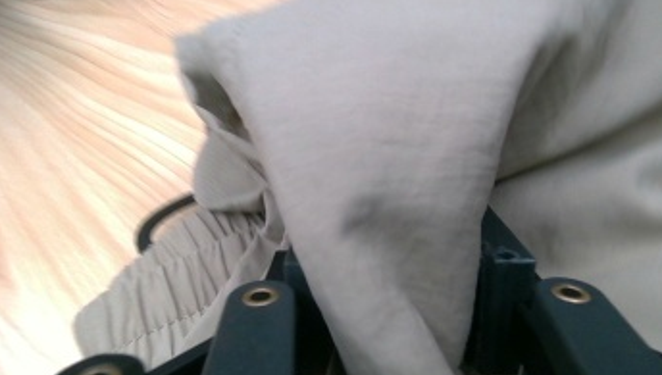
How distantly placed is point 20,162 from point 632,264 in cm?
26.8

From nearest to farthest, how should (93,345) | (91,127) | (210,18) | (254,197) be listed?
(93,345) → (254,197) → (91,127) → (210,18)

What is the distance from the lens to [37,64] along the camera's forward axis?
269 mm

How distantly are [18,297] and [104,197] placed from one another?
0.050 m

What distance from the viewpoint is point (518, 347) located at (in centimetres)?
7.3

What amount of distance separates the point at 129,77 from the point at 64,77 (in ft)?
0.137

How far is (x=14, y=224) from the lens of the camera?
0.191 m

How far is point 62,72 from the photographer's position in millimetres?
261

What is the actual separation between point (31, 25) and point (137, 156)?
0.570ft

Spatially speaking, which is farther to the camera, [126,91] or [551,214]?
[126,91]

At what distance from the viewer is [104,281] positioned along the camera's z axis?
167 millimetres

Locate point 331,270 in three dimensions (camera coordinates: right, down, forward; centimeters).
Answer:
(0.0, 1.5, 7.5)

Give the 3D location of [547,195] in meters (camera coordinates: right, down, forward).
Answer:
(0.082, 0.003, 0.152)

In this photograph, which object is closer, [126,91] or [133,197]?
[133,197]

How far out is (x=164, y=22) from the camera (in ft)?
0.934

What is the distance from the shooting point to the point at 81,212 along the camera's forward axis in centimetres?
19.1

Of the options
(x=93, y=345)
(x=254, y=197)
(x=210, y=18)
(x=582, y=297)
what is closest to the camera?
(x=582, y=297)

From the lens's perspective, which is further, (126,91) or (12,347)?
(126,91)

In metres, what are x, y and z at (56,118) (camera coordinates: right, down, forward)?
(-0.147, -0.037, 0.234)

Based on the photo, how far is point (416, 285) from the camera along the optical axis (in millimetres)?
76

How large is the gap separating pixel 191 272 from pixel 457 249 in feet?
0.369

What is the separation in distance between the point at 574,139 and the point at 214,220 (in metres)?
0.147

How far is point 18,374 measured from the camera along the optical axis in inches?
5.87
